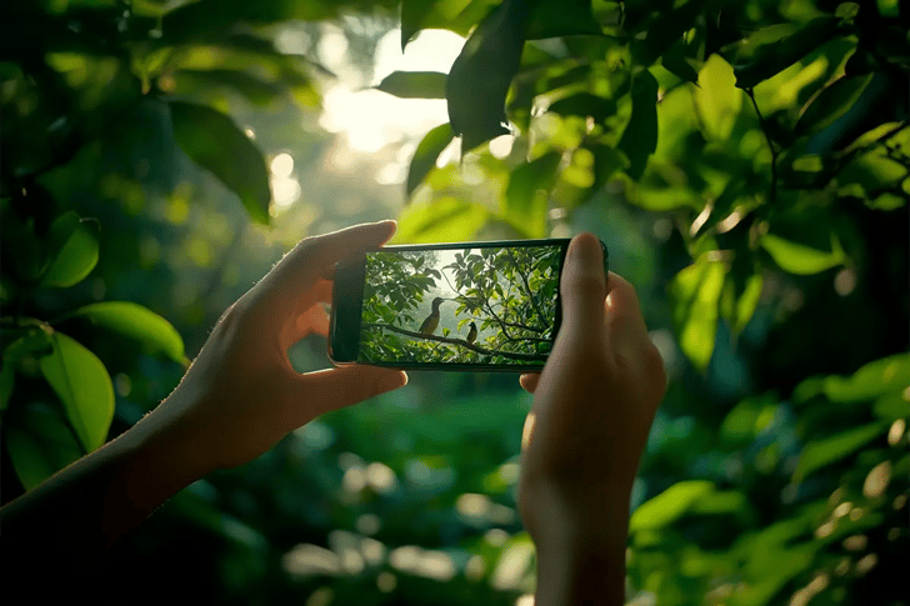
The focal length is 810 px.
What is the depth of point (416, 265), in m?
0.428
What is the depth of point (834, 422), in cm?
48.1
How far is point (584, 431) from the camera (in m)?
0.290
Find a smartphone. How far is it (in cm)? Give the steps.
Location: (449, 306)
Edges: (331, 316), (606, 269)
Size in the image = sqrt((606 - 331)^2 + (316 - 269)^2) = 279 px
True size ≈ 14.3 cm
Depth = focal length * true size / size in the image = 810 * 14.3 / 279 = 41.5 cm
